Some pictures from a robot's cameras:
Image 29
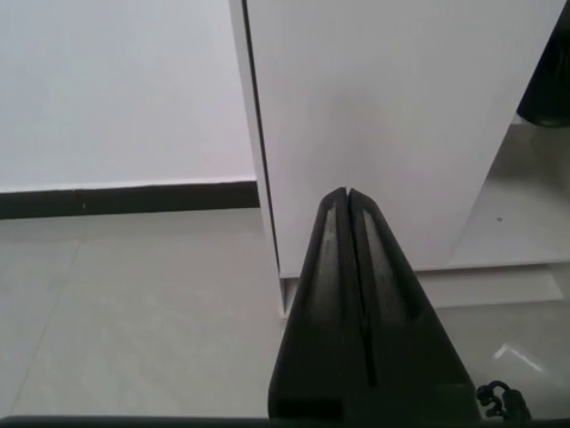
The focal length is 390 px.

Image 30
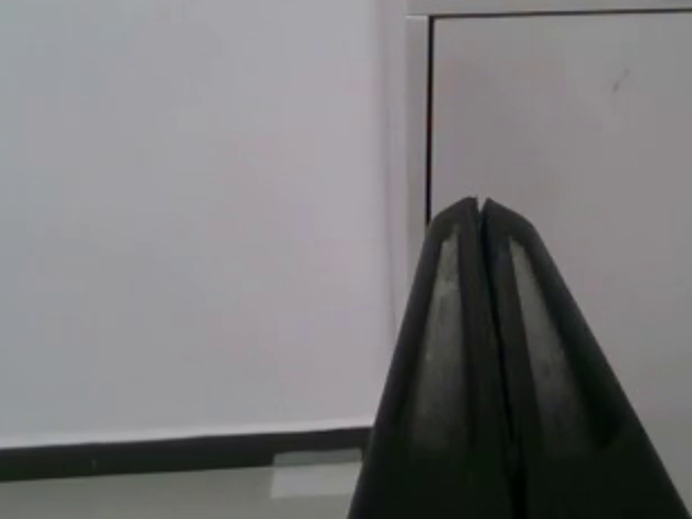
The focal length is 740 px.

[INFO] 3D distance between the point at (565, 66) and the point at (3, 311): 65.6cm.
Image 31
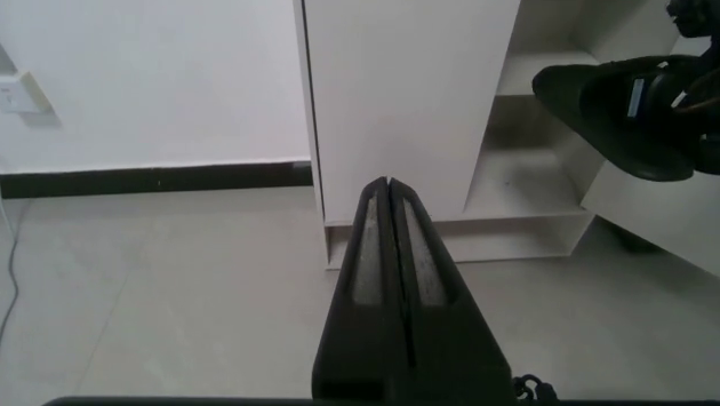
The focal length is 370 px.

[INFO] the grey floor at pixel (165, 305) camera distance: 67.3cm.
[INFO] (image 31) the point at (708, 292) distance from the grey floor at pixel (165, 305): 103.3cm.
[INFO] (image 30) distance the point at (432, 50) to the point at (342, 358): 57.6cm.
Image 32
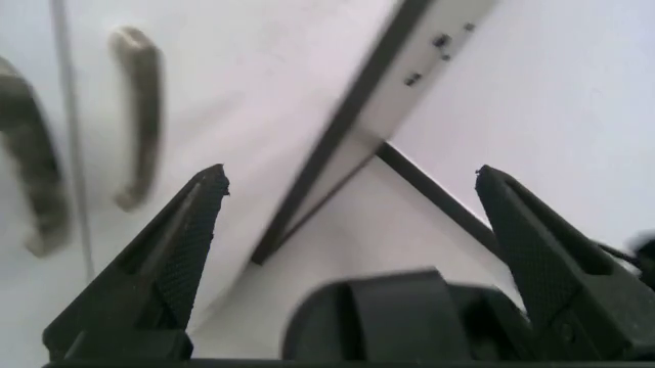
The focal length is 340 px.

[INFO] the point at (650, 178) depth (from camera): 83.7cm.
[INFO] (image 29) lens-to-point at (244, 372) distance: 58.7cm.
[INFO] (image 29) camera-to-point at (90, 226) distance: 77.0cm.
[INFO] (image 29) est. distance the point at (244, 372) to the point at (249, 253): 20.9cm.
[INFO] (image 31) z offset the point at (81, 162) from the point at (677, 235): 22.1cm.
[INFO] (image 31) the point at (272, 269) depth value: 72.7cm.
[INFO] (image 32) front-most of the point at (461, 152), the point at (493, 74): The point at (493, 74).
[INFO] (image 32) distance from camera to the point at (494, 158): 100.9cm.
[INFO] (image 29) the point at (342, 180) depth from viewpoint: 39.4cm.
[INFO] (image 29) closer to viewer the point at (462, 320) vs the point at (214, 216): The point at (462, 320).
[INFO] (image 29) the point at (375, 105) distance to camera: 33.1cm.
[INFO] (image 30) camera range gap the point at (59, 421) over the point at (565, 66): 59.5cm.
